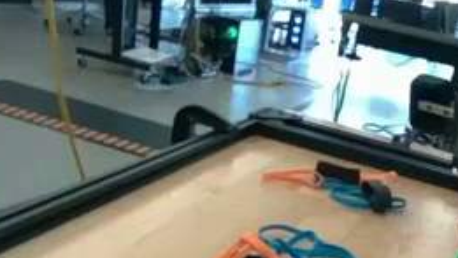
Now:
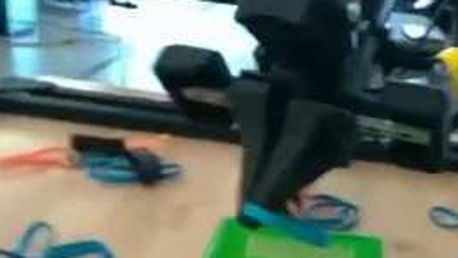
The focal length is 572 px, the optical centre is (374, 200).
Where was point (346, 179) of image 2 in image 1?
out of view
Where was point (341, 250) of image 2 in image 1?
out of view
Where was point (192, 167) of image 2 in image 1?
[414, 204]
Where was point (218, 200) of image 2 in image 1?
[438, 236]
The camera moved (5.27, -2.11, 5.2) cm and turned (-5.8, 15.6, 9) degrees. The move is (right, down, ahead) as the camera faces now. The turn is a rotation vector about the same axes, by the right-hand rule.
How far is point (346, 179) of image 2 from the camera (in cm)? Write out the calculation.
Match in image 1: out of view, so can't triangulate
Depth by eye ≈ 65.3 cm
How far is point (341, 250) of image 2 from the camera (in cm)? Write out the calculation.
Match in image 1: out of view, so can't triangulate
Depth by eye ≈ 40.5 cm
